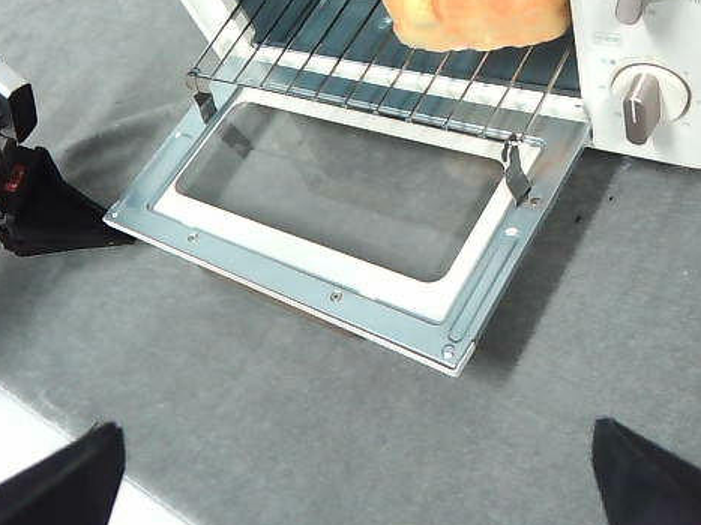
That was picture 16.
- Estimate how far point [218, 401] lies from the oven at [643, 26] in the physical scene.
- 0.305 m
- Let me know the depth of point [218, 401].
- 0.416 m
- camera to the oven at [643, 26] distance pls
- 0.297 m
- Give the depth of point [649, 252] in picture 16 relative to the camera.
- 0.369 m
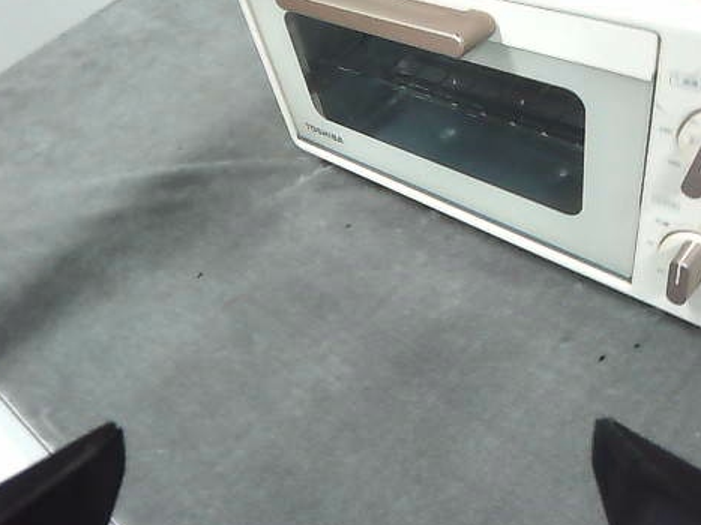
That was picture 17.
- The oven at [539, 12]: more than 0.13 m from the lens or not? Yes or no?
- Yes
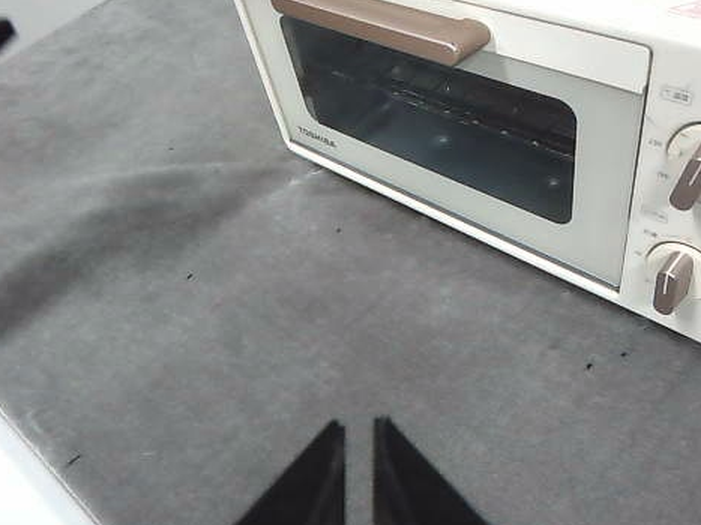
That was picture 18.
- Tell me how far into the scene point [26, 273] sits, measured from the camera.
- 0.561 m
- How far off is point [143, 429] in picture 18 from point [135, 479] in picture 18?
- 0.034 m
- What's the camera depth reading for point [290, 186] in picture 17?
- 0.568 m
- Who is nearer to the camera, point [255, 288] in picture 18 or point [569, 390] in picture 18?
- Point [569, 390] in picture 18
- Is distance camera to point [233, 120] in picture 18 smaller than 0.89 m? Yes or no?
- Yes
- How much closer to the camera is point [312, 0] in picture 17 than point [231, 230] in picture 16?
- 0.067 m
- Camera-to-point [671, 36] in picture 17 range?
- 0.276 m
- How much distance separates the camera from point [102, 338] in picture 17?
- 0.503 m
